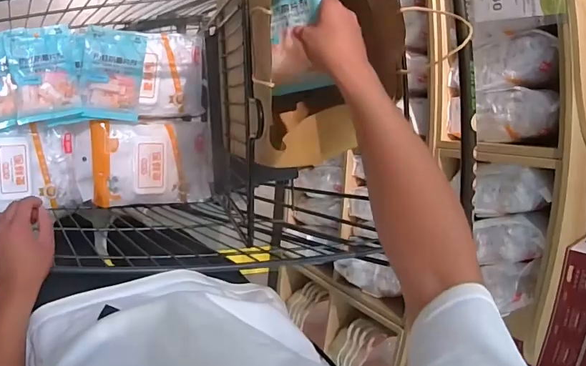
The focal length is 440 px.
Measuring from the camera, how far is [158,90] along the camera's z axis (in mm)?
797

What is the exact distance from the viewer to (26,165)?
2.182ft

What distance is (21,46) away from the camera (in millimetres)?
605

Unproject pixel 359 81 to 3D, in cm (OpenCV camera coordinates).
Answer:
(7.0, -10.0, 43.8)

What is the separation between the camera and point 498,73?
723 millimetres

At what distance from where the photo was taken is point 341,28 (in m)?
0.46

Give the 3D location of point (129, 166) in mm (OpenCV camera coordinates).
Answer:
(-303, -27, 781)

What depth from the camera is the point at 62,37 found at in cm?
65.8

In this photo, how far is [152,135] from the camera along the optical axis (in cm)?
79.7

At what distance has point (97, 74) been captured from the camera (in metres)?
0.71

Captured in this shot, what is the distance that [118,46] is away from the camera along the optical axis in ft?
2.36

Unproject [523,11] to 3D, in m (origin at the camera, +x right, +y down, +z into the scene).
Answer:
(0.400, -0.253, 0.620)
